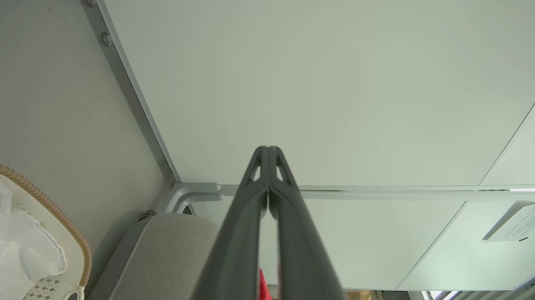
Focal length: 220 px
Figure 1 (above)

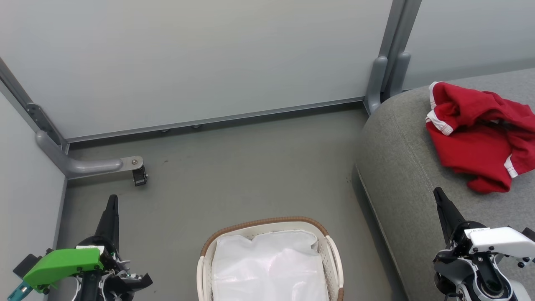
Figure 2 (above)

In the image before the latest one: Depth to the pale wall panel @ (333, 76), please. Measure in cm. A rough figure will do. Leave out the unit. 60
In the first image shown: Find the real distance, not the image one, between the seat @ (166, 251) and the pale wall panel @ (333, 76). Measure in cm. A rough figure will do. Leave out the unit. 67
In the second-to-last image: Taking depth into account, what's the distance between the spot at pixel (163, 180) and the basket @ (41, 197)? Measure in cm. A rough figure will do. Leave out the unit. 62
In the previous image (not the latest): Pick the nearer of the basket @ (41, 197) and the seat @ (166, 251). basket
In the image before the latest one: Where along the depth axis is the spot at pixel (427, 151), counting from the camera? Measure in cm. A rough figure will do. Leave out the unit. 71
